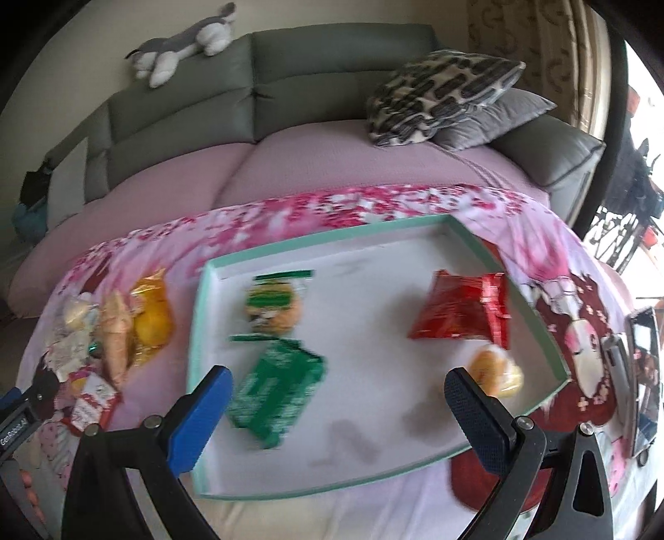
measured depth of the surface at (x=248, y=241): 12.4 inches
estimated depth of the surface at (x=514, y=165): 18.6 inches
the surface at (x=333, y=418) compared to the surface at (x=444, y=158), nearer: The surface at (x=333, y=418)
shallower of the surface at (x=338, y=421) and the surface at (x=201, y=414): The surface at (x=201, y=414)
